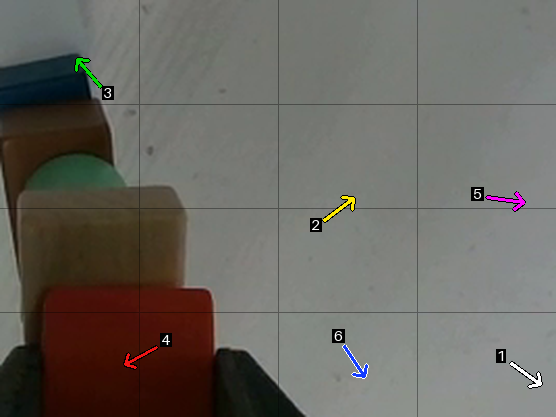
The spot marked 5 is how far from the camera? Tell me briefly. Around 0.349 m.
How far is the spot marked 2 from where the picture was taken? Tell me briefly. Roughly 0.326 m from the viewpoint.
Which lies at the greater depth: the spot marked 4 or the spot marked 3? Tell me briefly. The spot marked 3 is further away.
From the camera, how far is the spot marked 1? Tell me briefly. 0.387 m or so.
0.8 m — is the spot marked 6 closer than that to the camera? yes
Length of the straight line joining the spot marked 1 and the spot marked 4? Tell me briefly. Straight line: 0.294 m.
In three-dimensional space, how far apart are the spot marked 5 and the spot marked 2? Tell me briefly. About 0.073 m, straight-line.
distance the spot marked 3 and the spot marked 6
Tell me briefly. Straight line: 0.188 m.
